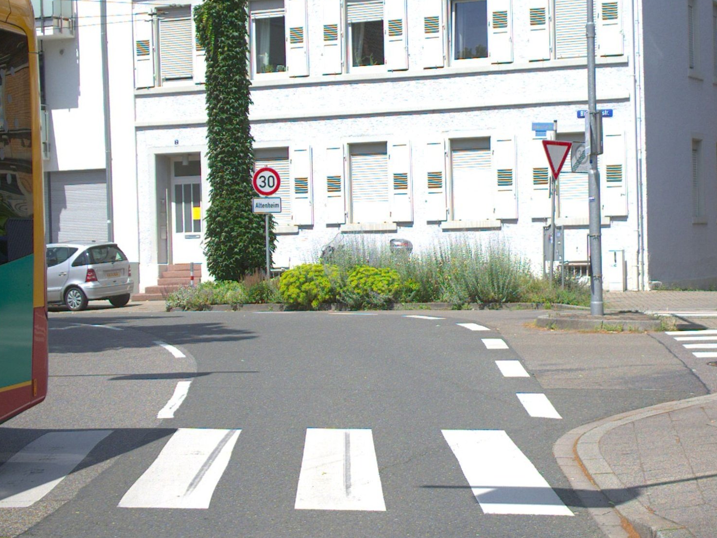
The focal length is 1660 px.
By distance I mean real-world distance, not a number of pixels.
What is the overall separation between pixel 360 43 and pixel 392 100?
1584 millimetres

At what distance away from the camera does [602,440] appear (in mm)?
12071

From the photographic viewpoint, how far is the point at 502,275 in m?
30.1

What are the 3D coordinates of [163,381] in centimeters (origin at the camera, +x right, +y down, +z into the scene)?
(-189, 109, 1621)

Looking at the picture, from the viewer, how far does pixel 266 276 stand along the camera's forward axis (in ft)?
110

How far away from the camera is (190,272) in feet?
136

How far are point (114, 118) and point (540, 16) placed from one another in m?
11.4

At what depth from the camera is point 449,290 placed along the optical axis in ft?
103

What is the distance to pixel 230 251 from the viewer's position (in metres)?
34.8

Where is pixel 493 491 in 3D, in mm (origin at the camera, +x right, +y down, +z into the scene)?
(802, 1313, 9894)

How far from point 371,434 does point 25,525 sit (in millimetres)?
4056

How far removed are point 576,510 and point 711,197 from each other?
32232 millimetres

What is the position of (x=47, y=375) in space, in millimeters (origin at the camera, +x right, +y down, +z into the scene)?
(-1987, 675, 10691)

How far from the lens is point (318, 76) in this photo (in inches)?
1563

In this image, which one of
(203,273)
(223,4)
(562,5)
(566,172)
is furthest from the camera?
(203,273)

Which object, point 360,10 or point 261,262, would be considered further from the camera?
point 360,10

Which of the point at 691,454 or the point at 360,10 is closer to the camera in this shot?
the point at 691,454

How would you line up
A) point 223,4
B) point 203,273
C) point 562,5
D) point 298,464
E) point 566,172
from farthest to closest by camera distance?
point 203,273
point 562,5
point 223,4
point 566,172
point 298,464

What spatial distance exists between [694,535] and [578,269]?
23.8 m

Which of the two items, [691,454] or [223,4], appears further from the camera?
[223,4]

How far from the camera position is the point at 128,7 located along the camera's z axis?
4175cm

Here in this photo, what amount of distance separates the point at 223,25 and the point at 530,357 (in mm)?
18558

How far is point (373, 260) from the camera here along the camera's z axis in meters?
32.3
